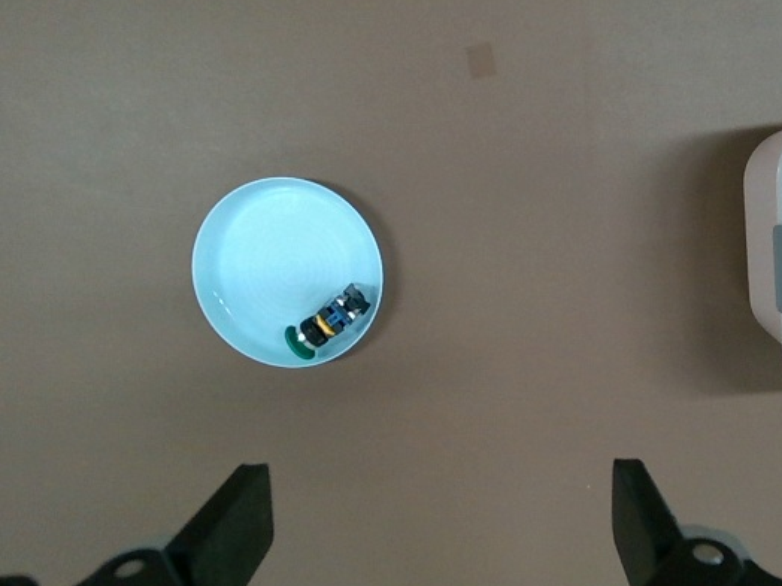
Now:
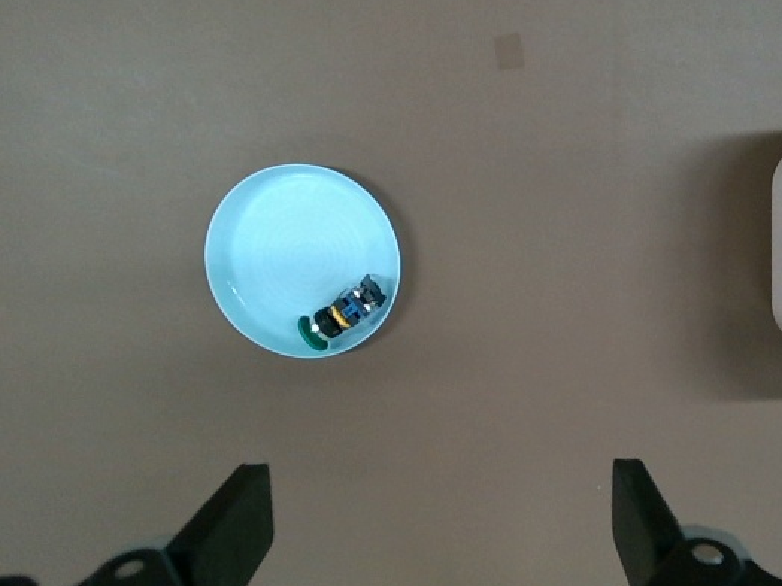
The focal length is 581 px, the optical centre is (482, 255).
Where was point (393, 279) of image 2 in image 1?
[376, 287]
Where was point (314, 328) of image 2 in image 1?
[300, 338]
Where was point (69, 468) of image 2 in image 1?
[65, 485]
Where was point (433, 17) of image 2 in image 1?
[406, 30]
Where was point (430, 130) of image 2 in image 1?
[407, 140]
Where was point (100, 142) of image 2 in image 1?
[88, 163]
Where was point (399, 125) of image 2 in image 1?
[377, 137]
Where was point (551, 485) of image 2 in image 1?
[540, 486]
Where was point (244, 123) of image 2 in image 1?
[226, 139]
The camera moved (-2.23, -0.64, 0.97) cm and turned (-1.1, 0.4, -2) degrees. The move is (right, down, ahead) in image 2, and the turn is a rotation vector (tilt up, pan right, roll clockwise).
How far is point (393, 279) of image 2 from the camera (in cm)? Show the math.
In image 1: (376, 287)
Lens distortion: small
With the camera's turn undone = (376, 287) rotated by (1.1, -0.4, 2) degrees = (371, 272)
Shift in x = 371 − 393 = -22 px
Pixels from centre = 371 − 482 = -111 px
Depth = (focal length × move right − pixels from centre × move ahead) / shift = (581 × (-2.23) − (-111) × 0.97) / (-22) = (-1295.63 − (-107.67)) / (-22) = -1187.96 / (-22) = 54.0 cm
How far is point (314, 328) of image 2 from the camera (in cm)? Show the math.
In image 1: (300, 338)
Lens distortion: small
With the camera's turn undone = (300, 338) rotated by (1.1, -0.4, 2) degrees = (293, 320)
Shift in x = 293 − 314 = -21 px
Pixels from centre = 293 − 482 = -189 px
Depth = (focal length × move right − pixels from centre × move ahead) / shift = (581 × (-2.23) − (-189) × 0.97) / (-21) = (-1295.63 − (-183.33)) / (-21) = -1112.3 / (-21) = 53.0 cm
